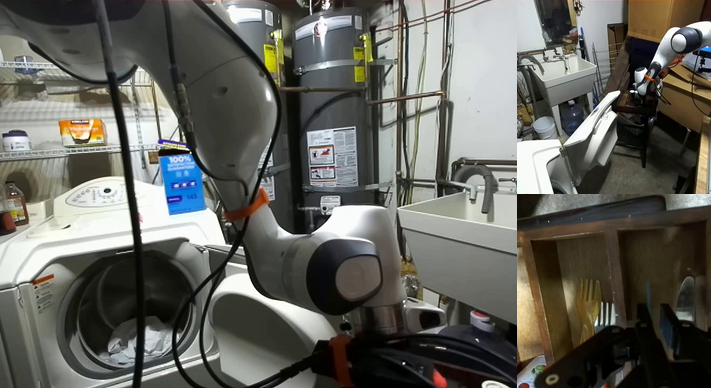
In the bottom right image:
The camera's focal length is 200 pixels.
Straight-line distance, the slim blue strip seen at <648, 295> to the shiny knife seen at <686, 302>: 0.03 m.
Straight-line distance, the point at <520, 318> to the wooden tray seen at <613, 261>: 0.15 m.
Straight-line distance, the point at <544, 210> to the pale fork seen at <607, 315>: 0.91 m.
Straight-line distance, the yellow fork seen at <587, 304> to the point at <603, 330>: 0.08 m.
